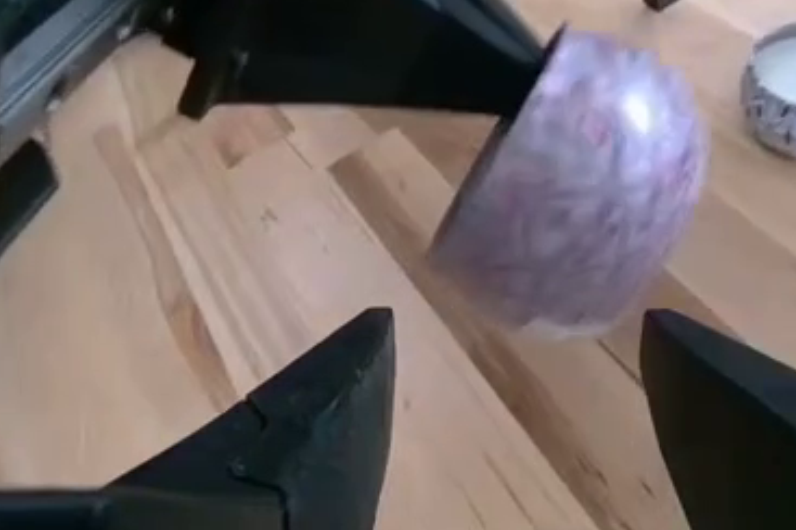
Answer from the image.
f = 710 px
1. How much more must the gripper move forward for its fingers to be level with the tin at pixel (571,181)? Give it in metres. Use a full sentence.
In the gripper's forward direction, the gap from the tips to the tin at pixel (571,181) measures 0.016 metres.
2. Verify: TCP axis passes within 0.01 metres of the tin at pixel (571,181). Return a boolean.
False
